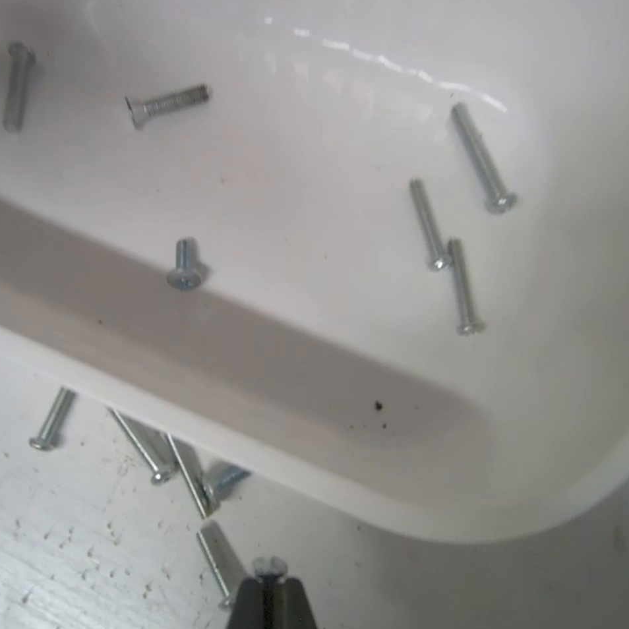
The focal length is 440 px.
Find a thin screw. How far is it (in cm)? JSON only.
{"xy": [20, 53], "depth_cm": 17.8}
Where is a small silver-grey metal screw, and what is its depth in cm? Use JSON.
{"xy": [499, 196], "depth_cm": 16.5}
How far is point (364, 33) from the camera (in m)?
0.179
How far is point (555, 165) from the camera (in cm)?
16.7
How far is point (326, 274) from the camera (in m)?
0.162
